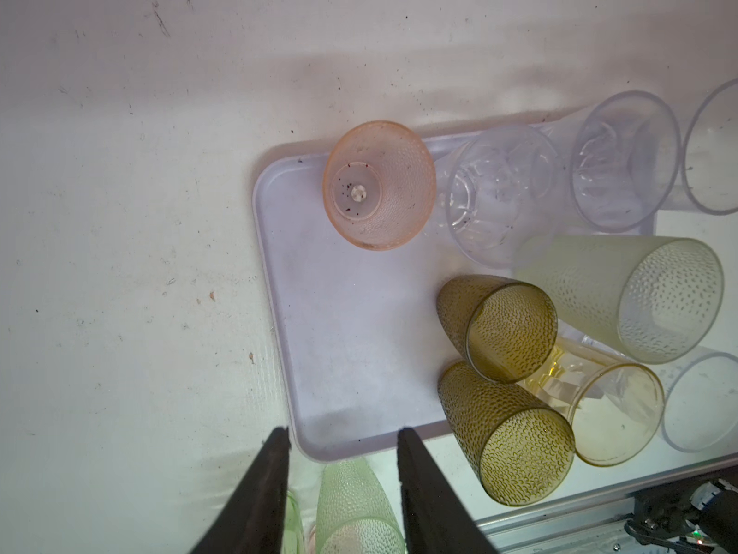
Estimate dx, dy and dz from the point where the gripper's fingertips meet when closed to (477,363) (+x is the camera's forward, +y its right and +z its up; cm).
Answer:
(14.0, 8.7, -0.9)

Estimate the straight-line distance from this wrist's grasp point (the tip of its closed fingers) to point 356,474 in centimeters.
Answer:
22.8

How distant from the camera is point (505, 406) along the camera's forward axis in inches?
9.32

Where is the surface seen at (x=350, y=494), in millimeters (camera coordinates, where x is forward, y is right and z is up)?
(265, -17, -173)

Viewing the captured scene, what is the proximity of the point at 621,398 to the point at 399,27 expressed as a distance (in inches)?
12.89

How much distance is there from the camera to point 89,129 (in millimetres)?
214

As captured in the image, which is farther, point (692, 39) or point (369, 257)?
point (692, 39)

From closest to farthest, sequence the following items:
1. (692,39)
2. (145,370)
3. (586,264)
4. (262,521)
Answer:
(262,521)
(586,264)
(145,370)
(692,39)

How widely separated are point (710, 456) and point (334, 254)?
0.536 meters

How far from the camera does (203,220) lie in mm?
245

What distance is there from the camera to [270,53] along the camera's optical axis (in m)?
0.233

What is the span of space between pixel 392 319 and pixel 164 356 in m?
0.208

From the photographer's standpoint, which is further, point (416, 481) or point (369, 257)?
point (369, 257)

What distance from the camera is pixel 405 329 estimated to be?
0.304m

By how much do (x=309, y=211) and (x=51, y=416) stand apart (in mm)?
281

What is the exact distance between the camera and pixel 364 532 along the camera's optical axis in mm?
244

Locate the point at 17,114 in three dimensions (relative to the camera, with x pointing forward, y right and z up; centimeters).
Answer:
(20.2, -25.7, 11.1)

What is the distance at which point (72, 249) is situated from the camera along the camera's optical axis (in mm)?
227

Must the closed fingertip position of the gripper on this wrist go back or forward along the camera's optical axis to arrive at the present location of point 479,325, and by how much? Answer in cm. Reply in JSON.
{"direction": "forward", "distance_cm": 13.4}

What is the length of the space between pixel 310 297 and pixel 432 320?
120 millimetres

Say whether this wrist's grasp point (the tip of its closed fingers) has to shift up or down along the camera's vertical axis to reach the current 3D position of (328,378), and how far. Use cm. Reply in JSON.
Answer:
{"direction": "down", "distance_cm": 4.1}

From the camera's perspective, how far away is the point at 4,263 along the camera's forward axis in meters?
0.218

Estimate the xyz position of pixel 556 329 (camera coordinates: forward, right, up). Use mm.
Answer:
(244, 137, -36)

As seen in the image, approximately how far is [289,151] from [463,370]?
0.239 m

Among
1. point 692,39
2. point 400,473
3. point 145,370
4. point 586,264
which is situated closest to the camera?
point 400,473

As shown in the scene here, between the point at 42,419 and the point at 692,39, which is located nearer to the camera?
the point at 42,419

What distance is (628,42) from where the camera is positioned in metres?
0.299
